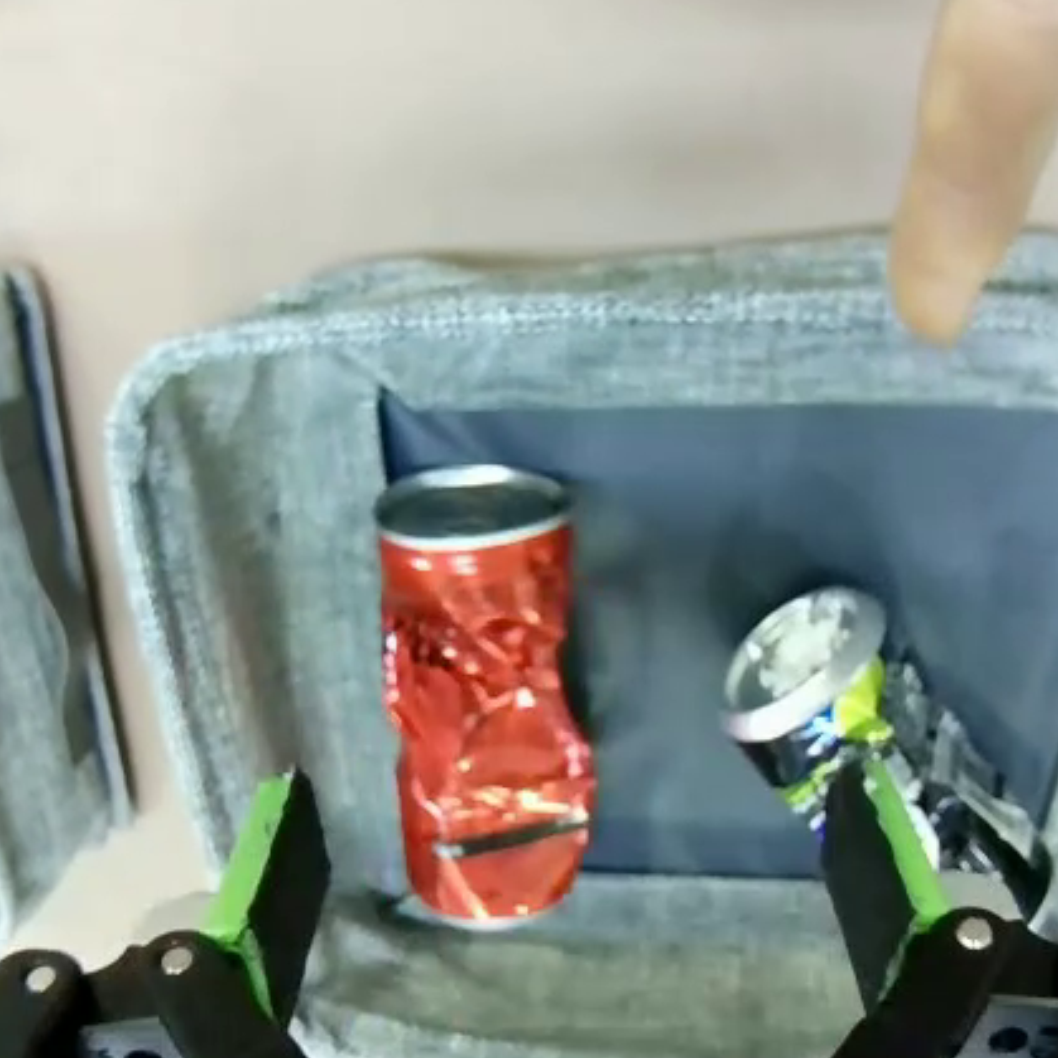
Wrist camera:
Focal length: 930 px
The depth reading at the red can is 25 cm.
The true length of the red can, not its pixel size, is 13 cm.
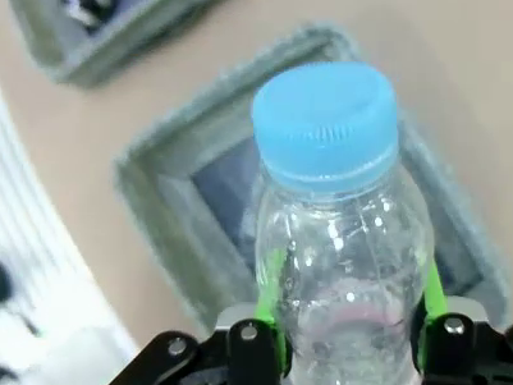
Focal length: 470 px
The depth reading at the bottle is 10 cm.
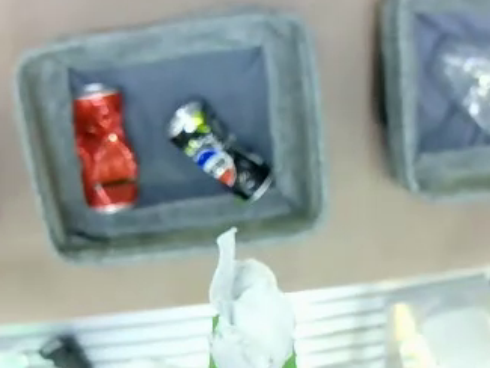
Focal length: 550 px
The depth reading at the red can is 56 cm.
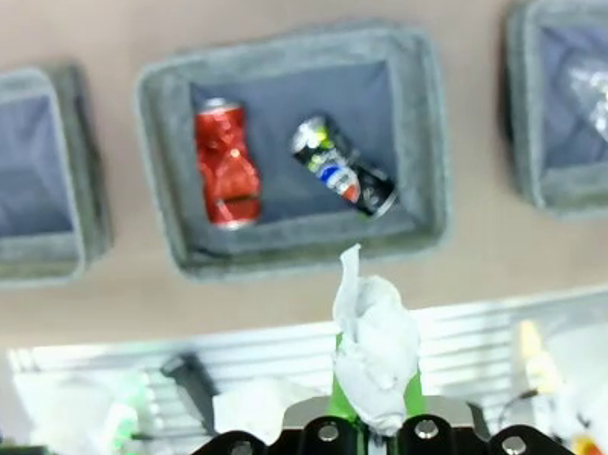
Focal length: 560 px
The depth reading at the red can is 56 cm.
